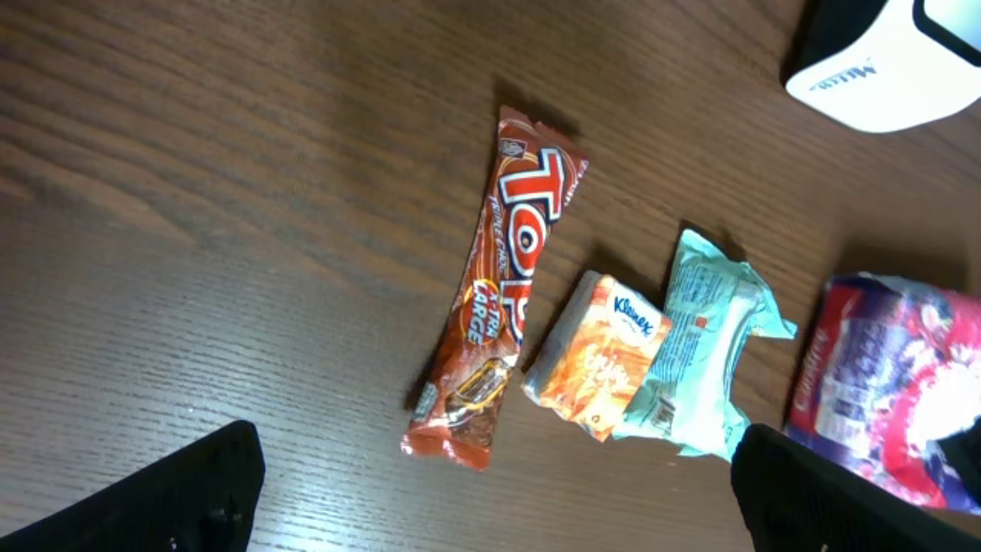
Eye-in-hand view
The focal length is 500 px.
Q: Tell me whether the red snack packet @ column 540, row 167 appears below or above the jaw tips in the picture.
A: above
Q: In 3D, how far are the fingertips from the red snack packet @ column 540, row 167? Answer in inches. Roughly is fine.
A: 6
